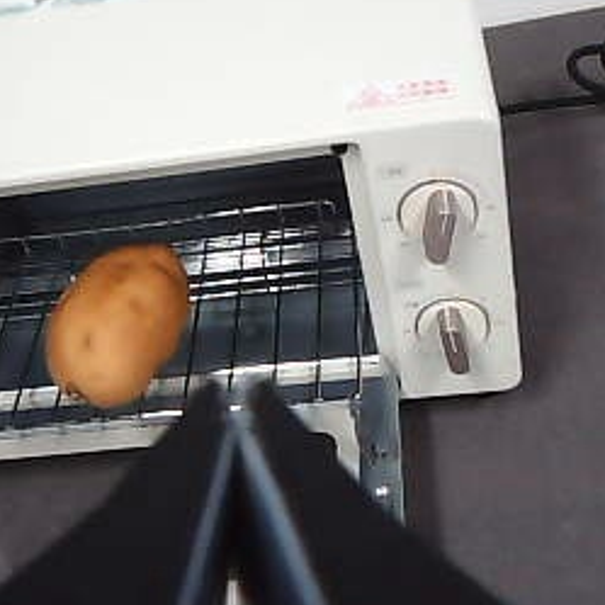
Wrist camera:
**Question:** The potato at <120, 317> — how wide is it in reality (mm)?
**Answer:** I'd say 60 mm.

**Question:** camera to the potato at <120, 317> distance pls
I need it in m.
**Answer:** Looks like 0.542 m.

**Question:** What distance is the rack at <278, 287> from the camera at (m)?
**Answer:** The depth is 0.652 m.

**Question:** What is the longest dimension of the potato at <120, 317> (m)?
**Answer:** It measures roughly 0.092 m.

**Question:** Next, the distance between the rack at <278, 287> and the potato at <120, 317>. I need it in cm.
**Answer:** They're about 13.7 cm apart.

